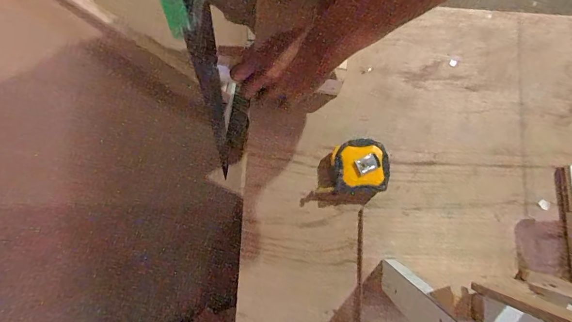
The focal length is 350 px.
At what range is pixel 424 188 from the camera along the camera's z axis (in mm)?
523

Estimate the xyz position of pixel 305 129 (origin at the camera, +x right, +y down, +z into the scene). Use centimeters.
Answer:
(3.0, -4.9, 53.3)

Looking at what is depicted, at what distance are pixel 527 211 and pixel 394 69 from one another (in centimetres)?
29.4

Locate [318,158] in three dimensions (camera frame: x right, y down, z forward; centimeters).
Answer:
(5.0, -0.4, 52.7)

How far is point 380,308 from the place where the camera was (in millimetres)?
472

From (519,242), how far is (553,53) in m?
0.33

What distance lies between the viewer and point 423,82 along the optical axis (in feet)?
1.80

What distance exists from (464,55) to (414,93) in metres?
0.11

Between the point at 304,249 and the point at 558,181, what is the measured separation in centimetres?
40.1

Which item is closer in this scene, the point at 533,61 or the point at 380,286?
the point at 380,286

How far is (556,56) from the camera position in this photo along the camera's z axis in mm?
581

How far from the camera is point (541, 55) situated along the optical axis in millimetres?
581

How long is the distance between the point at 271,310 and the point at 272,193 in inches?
6.70

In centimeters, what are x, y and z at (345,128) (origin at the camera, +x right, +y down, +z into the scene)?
(9.3, -5.1, 53.6)

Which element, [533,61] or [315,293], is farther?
[533,61]

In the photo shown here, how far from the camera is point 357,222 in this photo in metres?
0.51

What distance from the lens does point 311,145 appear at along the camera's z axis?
20.87 inches

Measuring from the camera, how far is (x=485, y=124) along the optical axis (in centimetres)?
56.0

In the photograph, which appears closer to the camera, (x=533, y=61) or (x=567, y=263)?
(x=567, y=263)

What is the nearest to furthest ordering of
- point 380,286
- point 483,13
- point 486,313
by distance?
1. point 486,313
2. point 380,286
3. point 483,13

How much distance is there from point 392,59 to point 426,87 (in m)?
0.07

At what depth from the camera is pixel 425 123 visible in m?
0.55

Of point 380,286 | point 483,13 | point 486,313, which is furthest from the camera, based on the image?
point 483,13
